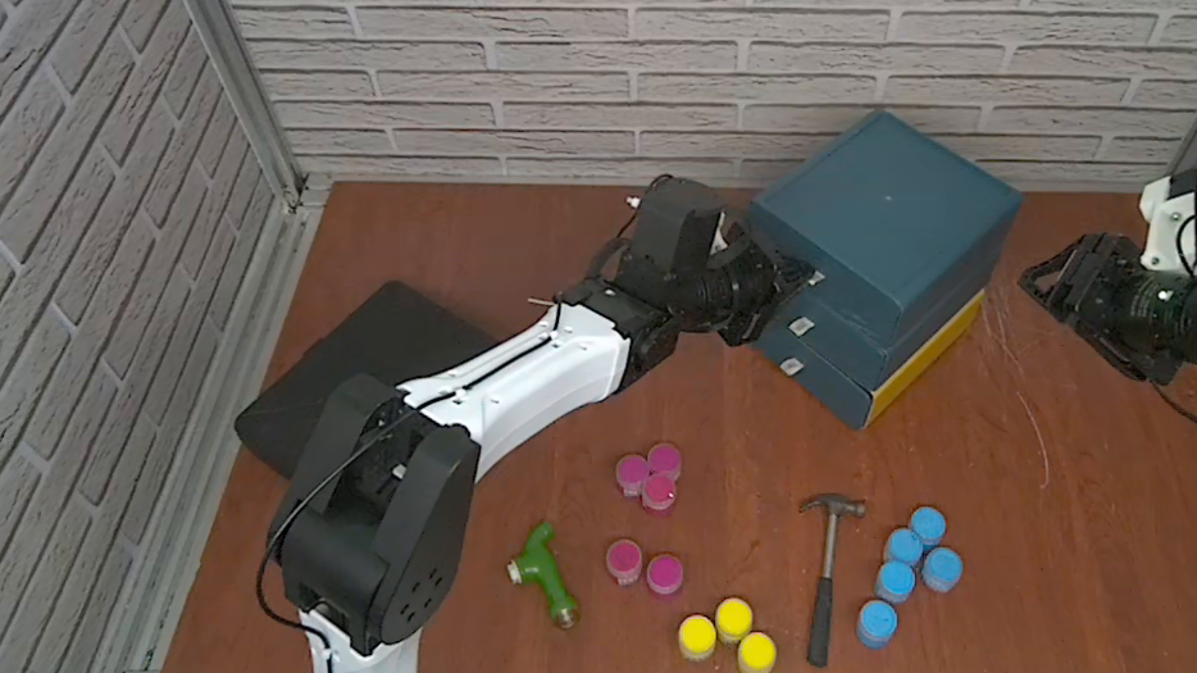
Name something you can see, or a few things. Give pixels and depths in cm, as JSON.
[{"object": "black tool case", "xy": [341, 350], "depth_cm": 101.3}, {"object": "green toy drill", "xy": [537, 565], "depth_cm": 88.8}, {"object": "steel claw hammer", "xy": [833, 505], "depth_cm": 93.4}]
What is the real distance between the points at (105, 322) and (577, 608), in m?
0.522
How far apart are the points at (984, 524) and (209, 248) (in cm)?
91.5
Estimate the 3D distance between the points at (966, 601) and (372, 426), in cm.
62.3
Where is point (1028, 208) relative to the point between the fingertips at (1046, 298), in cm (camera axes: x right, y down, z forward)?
5.8, -8.5, 19.5
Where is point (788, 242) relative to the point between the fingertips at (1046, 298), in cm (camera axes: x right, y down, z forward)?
-18.7, -4.9, 14.6
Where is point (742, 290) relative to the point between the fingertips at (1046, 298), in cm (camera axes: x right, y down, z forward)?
-23.6, -0.5, 6.0
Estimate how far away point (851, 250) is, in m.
0.868
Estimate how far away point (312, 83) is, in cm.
115.2
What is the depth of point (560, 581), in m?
0.888
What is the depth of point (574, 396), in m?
0.629
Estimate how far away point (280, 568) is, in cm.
53.2
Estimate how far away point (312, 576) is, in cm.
51.6
